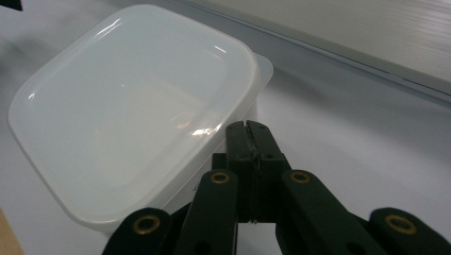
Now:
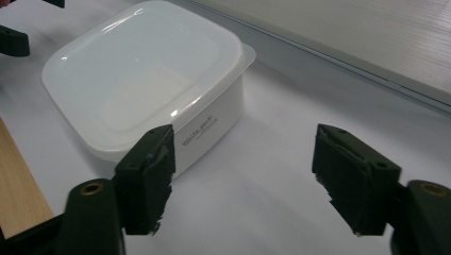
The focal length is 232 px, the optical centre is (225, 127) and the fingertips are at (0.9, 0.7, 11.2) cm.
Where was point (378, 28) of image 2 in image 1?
[375, 11]
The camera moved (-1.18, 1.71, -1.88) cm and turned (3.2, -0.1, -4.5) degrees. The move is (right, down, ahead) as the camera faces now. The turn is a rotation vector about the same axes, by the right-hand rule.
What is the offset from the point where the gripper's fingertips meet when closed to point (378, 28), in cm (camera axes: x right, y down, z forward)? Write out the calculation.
Same point in image 1: (375, 11)
Lens distortion: small, but the point shifts too little to triangulate reliably
Estimated depth ≈ 20.7 cm
Right of the camera ≈ 13.8 cm
Down from the camera ≈ -9.0 cm
Offset = (right, down, depth) - fingertips = (13.8, -9.0, 20.7) - (0.9, 0.7, 11.2) = (12.9, -9.7, 9.5) cm
Between the fingers? no
